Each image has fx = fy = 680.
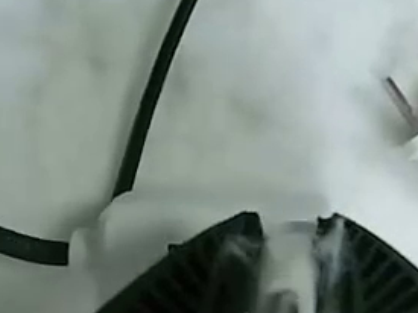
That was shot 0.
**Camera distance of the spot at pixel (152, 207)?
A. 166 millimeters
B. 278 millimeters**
A. 166 millimeters

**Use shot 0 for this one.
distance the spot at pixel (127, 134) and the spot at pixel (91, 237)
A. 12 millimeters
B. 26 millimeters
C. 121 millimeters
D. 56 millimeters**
B. 26 millimeters

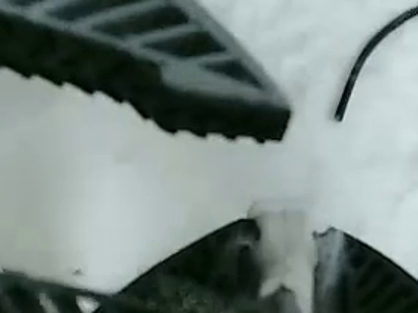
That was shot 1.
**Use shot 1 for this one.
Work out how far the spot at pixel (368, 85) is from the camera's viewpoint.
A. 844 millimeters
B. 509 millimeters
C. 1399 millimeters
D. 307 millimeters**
D. 307 millimeters

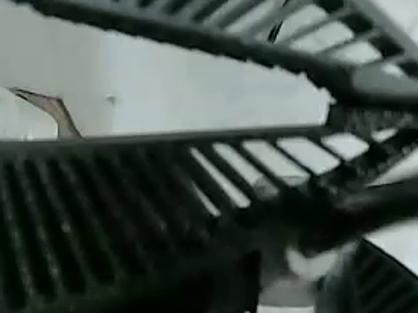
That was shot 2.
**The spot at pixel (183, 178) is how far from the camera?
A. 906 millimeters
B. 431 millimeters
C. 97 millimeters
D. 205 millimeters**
C. 97 millimeters

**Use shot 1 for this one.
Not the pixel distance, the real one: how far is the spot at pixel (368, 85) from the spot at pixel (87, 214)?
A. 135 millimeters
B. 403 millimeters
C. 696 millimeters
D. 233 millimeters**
A. 135 millimeters

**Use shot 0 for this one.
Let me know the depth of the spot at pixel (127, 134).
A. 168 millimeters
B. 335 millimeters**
A. 168 millimeters

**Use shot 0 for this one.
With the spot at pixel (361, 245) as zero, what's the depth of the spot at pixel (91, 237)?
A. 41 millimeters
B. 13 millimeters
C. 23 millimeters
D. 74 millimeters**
A. 41 millimeters

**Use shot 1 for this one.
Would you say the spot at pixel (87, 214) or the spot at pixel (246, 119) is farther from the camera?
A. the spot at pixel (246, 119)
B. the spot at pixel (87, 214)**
B. the spot at pixel (87, 214)

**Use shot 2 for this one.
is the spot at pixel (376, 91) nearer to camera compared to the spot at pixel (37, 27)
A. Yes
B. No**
A. Yes

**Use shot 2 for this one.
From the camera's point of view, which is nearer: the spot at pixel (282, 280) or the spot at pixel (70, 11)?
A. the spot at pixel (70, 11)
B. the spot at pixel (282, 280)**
A. the spot at pixel (70, 11)

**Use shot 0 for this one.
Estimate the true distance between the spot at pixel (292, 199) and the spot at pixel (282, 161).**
10 millimeters

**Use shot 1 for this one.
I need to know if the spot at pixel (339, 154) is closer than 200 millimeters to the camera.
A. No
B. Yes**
A. No

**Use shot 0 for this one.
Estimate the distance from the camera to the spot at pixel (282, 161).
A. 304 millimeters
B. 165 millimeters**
B. 165 millimeters

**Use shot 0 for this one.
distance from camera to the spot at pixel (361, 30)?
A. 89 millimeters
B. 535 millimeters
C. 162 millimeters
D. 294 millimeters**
C. 162 millimeters

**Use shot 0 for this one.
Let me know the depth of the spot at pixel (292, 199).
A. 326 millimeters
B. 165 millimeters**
B. 165 millimeters

